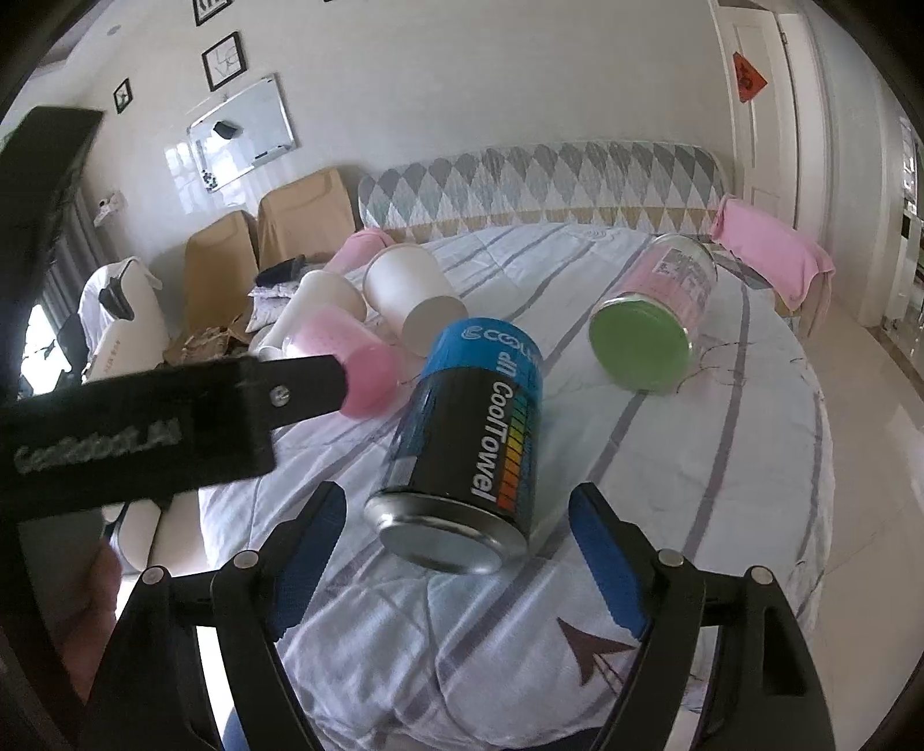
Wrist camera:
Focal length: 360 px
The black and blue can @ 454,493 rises 2.2 in from the bed.
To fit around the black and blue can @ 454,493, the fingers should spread 2.2 in.
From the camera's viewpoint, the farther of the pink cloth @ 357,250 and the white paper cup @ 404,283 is the pink cloth.
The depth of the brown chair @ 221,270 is 57.0 in.
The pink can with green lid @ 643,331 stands 2.4 in high.
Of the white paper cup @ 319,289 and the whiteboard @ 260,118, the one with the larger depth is the whiteboard.
